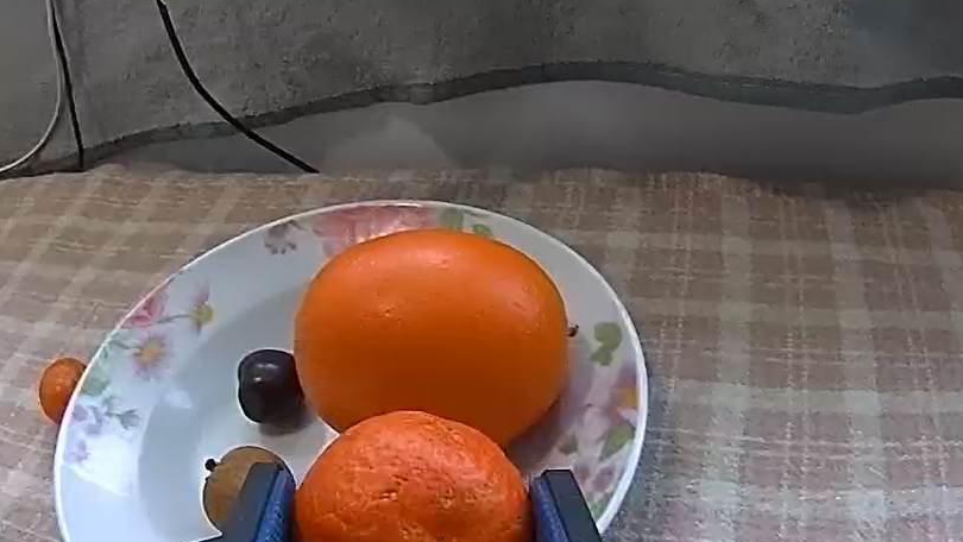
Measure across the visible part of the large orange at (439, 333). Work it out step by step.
Real size ≈ 7.4 cm
Opposite edges: (295, 321), (566, 345)
Apparent size = √((566 - 295)² + (345 - 321)²) = 272 px
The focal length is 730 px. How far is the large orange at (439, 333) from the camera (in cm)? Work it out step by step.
Distance from the camera = focal length × real size / apparent size = 730 × 7.4 / 272 = 19.9 cm
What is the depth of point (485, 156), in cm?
36.0
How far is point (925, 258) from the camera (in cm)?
24.3
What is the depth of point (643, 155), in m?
0.328
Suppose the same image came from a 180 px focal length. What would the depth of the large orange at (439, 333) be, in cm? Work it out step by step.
Distance from the camera = focal length × real size / apparent size = 180 × 7.4 / 272 = 4.9 cm
